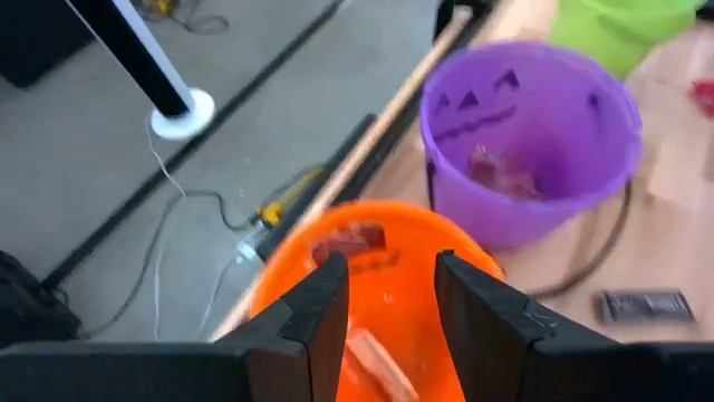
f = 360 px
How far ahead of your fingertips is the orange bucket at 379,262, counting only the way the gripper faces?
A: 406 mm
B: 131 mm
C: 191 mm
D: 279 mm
C
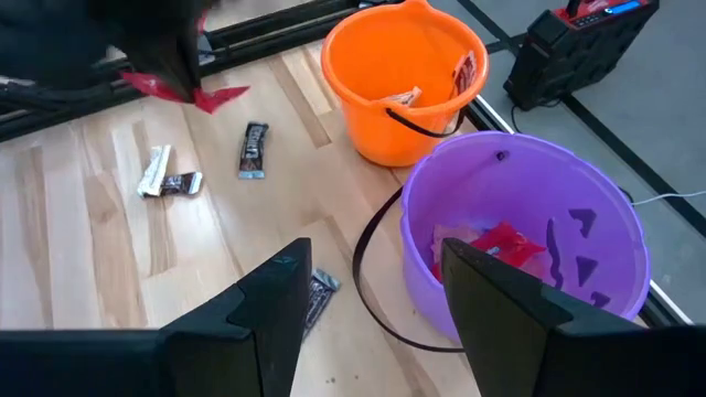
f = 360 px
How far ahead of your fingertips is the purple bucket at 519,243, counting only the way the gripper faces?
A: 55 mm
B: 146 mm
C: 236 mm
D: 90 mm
C
